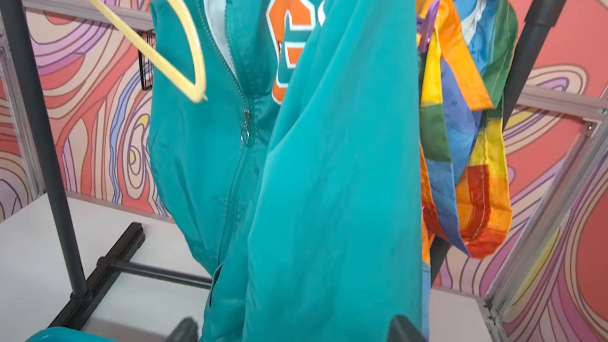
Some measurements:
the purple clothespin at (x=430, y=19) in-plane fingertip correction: Right by 96 mm and up by 68 mm.
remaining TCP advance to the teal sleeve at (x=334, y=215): 104 mm.
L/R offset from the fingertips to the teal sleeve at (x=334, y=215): Right by 26 mm.
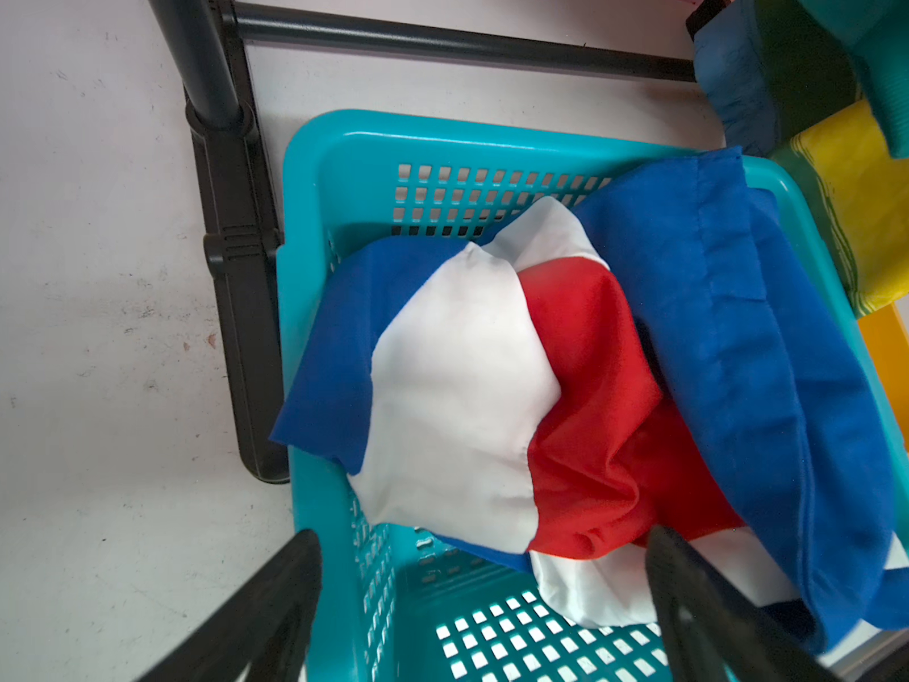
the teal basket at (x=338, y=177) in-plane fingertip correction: Left by 69 mm and up by 69 mm.
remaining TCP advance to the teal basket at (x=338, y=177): 129 mm.
